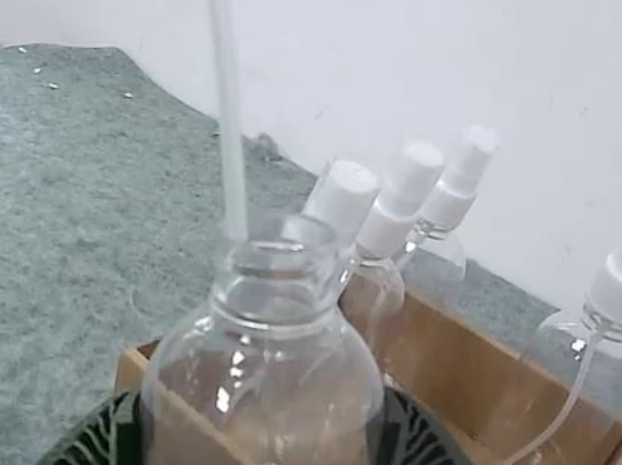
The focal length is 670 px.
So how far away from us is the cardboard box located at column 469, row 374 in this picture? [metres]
0.326 m

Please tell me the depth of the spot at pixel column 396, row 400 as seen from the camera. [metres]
0.125 m

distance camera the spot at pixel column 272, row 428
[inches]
4.3 in

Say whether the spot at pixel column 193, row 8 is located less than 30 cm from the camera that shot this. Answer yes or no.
no

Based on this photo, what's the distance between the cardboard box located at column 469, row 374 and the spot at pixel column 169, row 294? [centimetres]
16.9 cm

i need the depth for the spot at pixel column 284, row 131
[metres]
0.603 m

